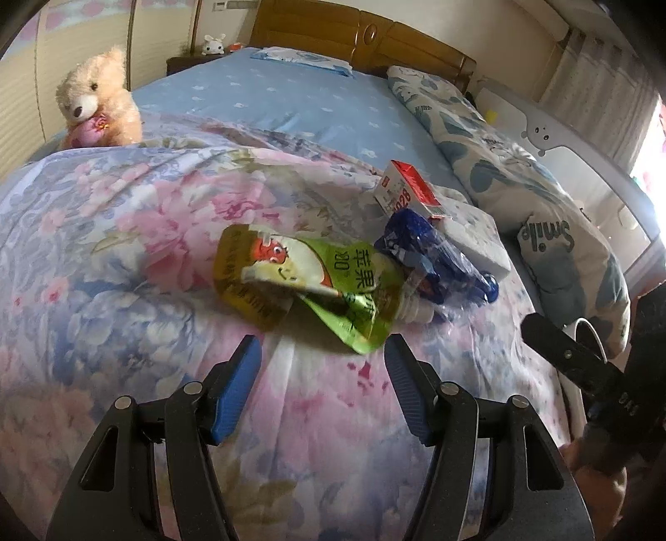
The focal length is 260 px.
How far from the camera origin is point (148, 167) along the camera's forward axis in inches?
8.54

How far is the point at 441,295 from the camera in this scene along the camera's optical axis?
16.2 cm

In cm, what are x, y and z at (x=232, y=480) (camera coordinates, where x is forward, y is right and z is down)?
(9.4, -4.5, 10.6)

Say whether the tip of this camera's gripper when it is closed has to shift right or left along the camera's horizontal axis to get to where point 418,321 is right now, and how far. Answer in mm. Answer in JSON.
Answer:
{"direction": "right", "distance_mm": 69}

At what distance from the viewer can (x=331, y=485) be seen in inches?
4.05

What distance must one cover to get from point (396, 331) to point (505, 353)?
120mm

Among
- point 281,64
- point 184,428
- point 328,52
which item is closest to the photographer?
point 184,428

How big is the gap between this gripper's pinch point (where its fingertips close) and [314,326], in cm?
3.1

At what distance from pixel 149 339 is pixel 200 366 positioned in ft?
0.124

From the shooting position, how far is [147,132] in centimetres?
34.2

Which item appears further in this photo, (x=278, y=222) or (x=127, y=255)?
(x=278, y=222)

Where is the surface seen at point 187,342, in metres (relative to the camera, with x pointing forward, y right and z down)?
(0.134, -0.079, 0.041)

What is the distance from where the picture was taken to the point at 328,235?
21.5cm

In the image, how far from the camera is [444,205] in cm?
30.6

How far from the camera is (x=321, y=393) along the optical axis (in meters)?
0.136

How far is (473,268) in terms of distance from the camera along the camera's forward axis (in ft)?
0.523

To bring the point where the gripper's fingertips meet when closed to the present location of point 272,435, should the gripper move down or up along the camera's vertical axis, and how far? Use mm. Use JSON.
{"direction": "down", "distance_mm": 51}

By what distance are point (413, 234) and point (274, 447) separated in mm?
155

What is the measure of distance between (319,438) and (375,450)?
0.034 meters

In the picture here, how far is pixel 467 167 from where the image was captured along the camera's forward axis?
1.840 feet

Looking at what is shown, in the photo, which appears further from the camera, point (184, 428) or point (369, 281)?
point (369, 281)

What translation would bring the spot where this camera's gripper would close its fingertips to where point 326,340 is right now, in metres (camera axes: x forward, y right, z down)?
(0.027, 0.004, 0.007)

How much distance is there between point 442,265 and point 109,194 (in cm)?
30.2

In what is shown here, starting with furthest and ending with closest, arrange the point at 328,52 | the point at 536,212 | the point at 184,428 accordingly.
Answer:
the point at 328,52 → the point at 536,212 → the point at 184,428

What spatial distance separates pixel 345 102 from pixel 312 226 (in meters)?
0.831

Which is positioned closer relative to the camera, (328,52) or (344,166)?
(344,166)

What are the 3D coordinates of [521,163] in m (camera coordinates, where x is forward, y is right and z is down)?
(0.671, 0.745, -0.406)
